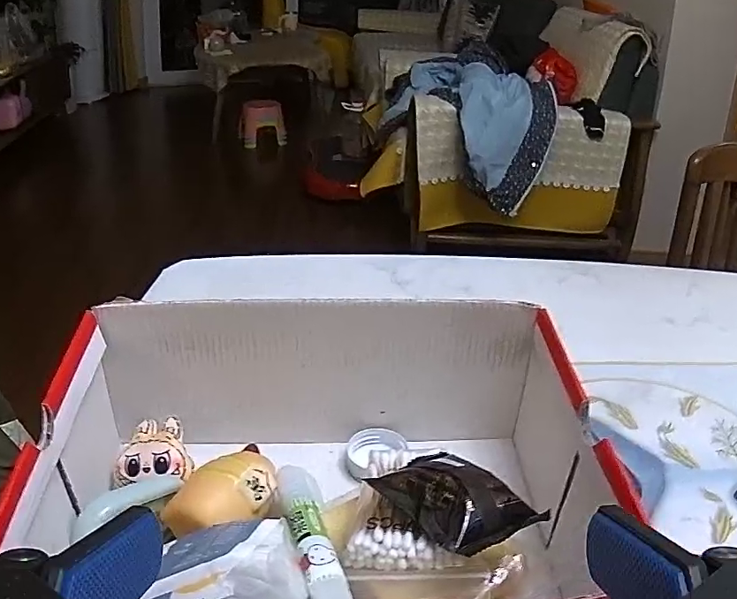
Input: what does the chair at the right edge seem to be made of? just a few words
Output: brown wood
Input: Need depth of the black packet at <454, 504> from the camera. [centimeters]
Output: About 28.4 cm from the camera.
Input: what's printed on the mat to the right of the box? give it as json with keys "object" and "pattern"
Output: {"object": "mat", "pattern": "yellowish leaf or plant prints on a pale background"}
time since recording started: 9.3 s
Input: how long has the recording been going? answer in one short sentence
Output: the recording has been going for 9.3 s.
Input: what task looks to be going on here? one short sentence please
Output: it looks like a two-jawed gripper is being used to handle or sort small items in an open box.
